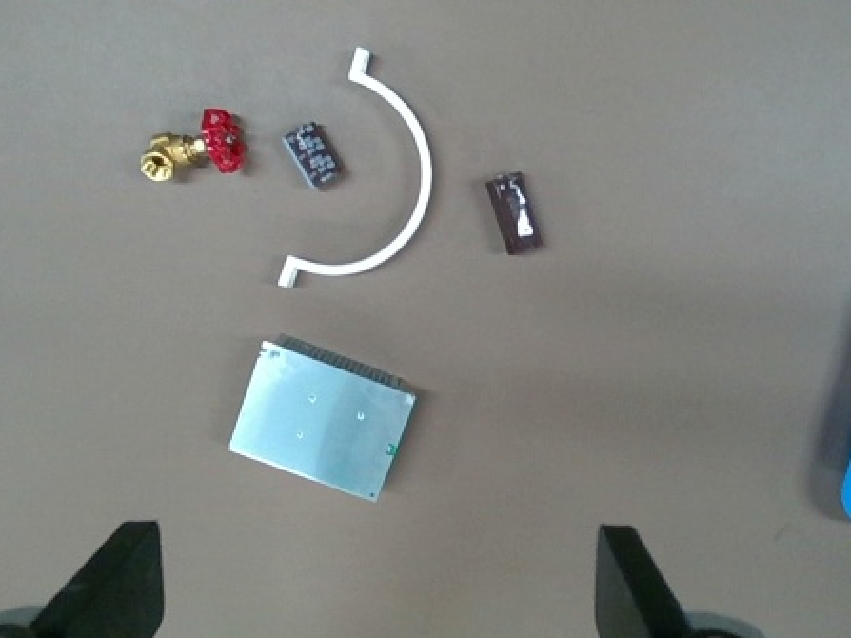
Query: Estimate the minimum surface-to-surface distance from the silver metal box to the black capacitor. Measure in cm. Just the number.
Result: 13.4
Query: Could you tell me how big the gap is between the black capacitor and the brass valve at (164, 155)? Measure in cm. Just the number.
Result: 22.3
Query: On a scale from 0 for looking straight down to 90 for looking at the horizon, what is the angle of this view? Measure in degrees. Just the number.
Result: 12
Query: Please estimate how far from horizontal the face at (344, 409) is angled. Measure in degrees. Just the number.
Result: 1
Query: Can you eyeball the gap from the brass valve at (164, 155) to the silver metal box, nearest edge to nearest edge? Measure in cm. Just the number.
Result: 14.8
